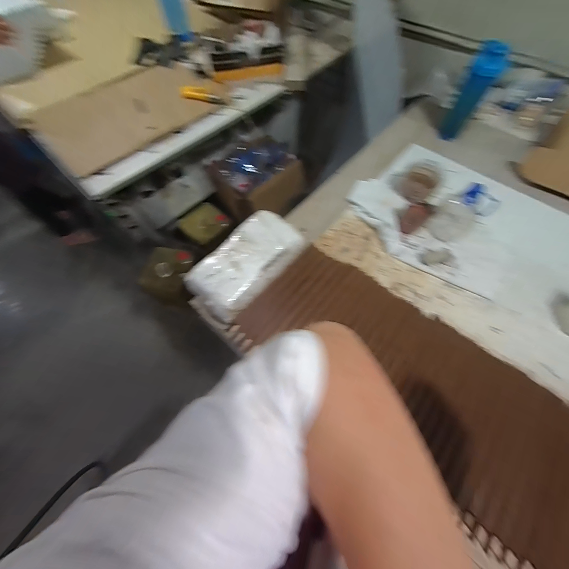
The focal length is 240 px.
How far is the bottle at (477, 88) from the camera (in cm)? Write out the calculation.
Opposite edges: (502, 42), (447, 140)
Physical span ≈ 33.6 cm
Span in the image = √((502 − 447)² + (140 − 42)²) = 112 px
Depth = focal length × physical span ÷ span in the image = 240 × 33.6 ÷ 112 = 72.0 cm
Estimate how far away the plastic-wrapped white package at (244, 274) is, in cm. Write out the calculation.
Opposite edges: (204, 304), (287, 222)
Physical span ≈ 25.1 cm
Span in the image = √((287 − 204)² + (304 − 222)²) = 117 px
Depth = focal length × physical span ÷ span in the image = 240 × 25.1 ÷ 117 = 51.5 cm
